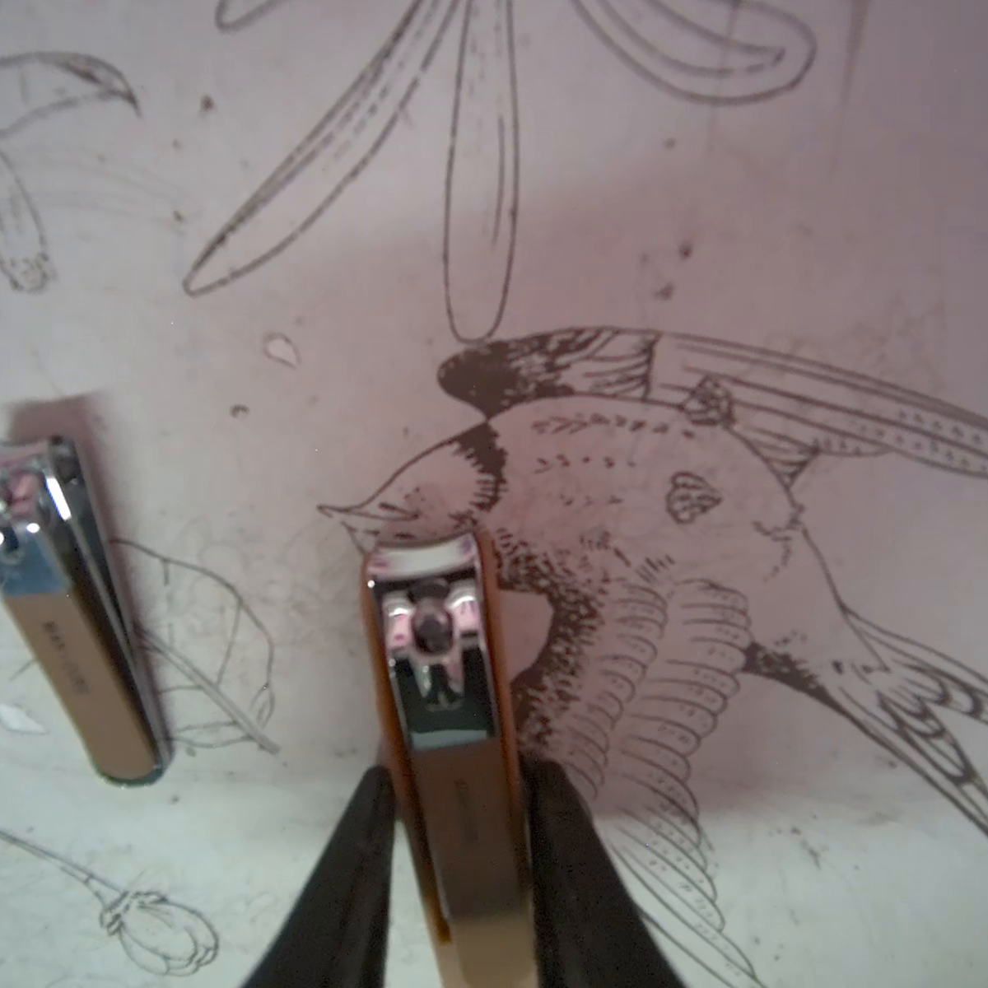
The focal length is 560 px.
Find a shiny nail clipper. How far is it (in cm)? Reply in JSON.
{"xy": [25, 512], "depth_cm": 7.5}
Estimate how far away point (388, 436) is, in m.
0.079
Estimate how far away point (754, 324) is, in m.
0.074
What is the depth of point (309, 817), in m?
0.097
